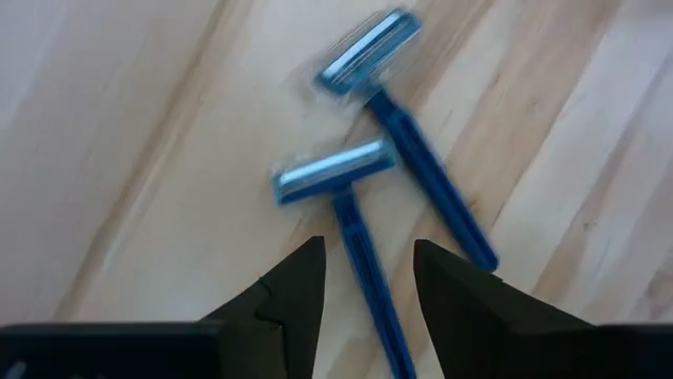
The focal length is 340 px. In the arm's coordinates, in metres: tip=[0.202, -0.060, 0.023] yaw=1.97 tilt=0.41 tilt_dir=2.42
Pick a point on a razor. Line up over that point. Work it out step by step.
Razor: pixel (347, 211)
Spot straight below the gripper: (348, 236)
Error right in the image ≈ 0.000 m
Error up in the image ≈ 0.010 m
Image right, in the arm's axes = (cos(yaw), sin(yaw)) = (cos(1.97), sin(1.97)) = (-0.389, 0.921)
Image up, in the arm's axes = (-sin(yaw), cos(yaw)) = (-0.921, -0.389)
Move = error right * image right + error up * image up = 0.000 * (-0.389, 0.921) + 0.010 * (-0.921, -0.389) = (-0.009, -0.004) m
Goal = tip + move = (0.202, -0.060) + (-0.009, -0.004) = (0.193, -0.064) m
Length of the move = sqrt((-0.009)^2 + (-0.004)^2) = 0.010 m
Lined up to begin with (within 0.02 m)? 0.010 < 0.02, so yes
